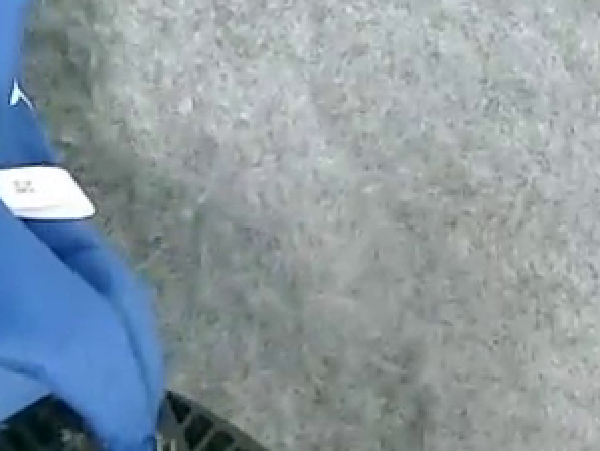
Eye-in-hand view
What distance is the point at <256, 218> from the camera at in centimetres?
About 29.6cm.
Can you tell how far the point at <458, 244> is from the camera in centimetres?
About 32.4cm.
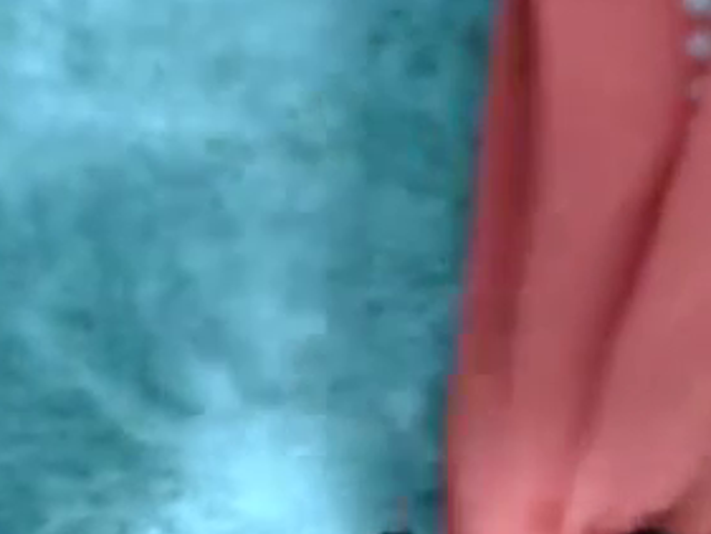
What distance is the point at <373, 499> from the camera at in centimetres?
About 11.6cm.
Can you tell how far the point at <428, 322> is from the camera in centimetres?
About 10.3cm.
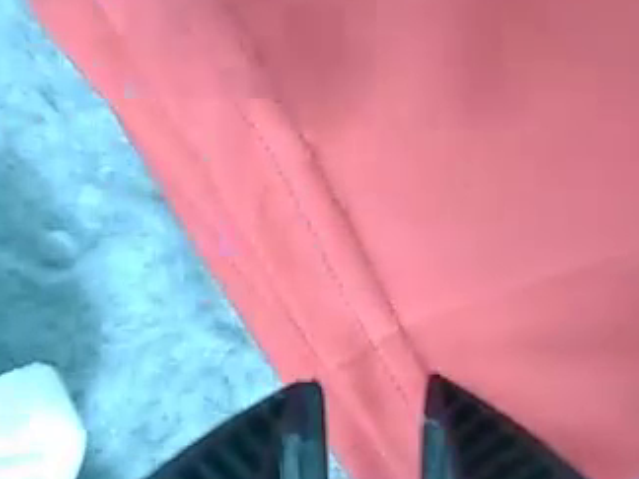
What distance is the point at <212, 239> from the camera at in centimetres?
About 17.7cm.
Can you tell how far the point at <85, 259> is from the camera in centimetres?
About 17.9cm.
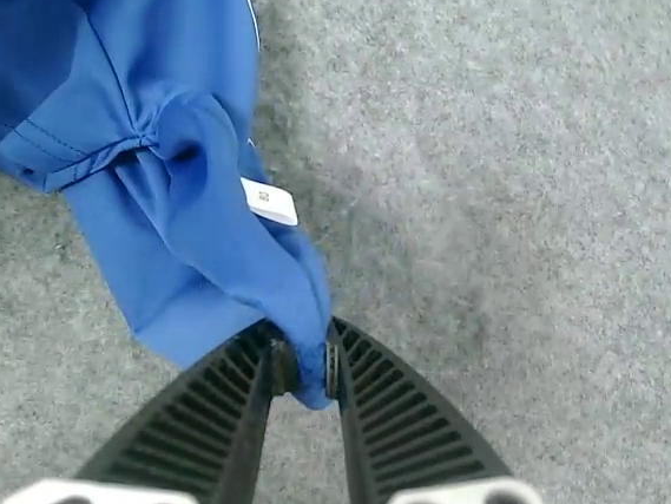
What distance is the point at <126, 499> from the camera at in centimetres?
About 7.3cm.
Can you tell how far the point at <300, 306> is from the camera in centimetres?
About 13.5cm.
